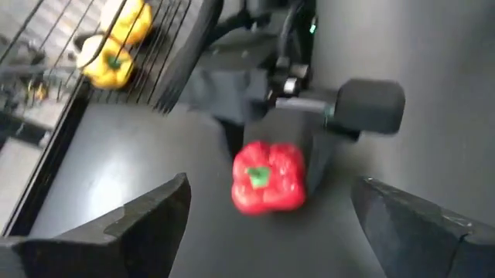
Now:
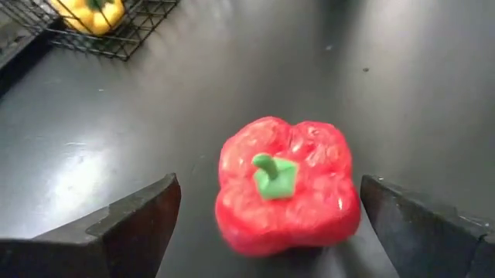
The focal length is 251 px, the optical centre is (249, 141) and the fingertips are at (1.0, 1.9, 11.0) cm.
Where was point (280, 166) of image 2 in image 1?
[262, 169]
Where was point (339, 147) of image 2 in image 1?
[295, 159]
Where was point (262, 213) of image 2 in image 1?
[253, 195]
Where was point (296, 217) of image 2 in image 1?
[270, 197]
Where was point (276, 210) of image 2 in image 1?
[260, 193]
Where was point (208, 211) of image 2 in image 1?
[226, 192]
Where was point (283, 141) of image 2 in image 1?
[264, 157]
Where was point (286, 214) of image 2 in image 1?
[265, 195]
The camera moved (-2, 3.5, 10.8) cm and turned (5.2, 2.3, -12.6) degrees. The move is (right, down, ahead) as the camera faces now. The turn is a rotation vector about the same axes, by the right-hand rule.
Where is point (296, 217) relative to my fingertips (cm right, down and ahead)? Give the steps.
Same point in image 1: (270, 197)
Lens distortion: small
With the camera's turn undone = (270, 197) rotated by (-5.2, -2.3, 12.6) degrees = (245, 223)
Shift in x = 245 - 296 = -51 px
Pixels from centre = 245 - 249 = -4 px
Depth = (focal length * move right - pixels from centre * move ahead) / shift = (251 * (-2) - (-4) * 10.8) / (-51) = (-502 - (-43.2)) / (-51) = -458.8 / (-51) = 9.0 cm
Right of the camera = (x - centre x) * depth / focal length = (296 - 249) * 9.0 / 251 = 1.7 cm
Down from the camera = (y - centre y) * depth / focal length = (217 - 141) * 9.0 / 251 = 2.7 cm
Offset = (right, down, depth) - fingertips = (1.7, 2.7, 9.0) - (1.0, 1.9, 11.0) = (0.7, 0.8, -2.0) cm
Between the fingers? yes
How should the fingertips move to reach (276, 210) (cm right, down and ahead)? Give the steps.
Same point in image 1: (260, 193)
Lens distortion: small
With the camera's turn undone = (260, 193) rotated by (-5.2, -2.3, 12.6) degrees = (236, 217)
Shift in x = 236 - 276 = -40 px
Pixels from centre = 236 - 249 = -13 px
Depth = (focal length * move right - pixels from centre * move ahead) / shift = (251 * (-2) - (-13) * 10.8) / (-40) = (-502 - (-140.4)) / (-40) = -361.6 / (-40) = 9.0 cm
Right of the camera = (x - centre x) * depth / focal length = (276 - 249) * 9.0 / 251 = 1.0 cm
Down from the camera = (y - centre y) * depth / focal length = (210 - 141) * 9.0 / 251 = 2.5 cm
Offset = (right, down, depth) - fingertips = (1.0, 2.5, 9.0) - (1.0, 1.9, 11.0) = (0.0, 0.6, -2.0) cm
Between the fingers? yes
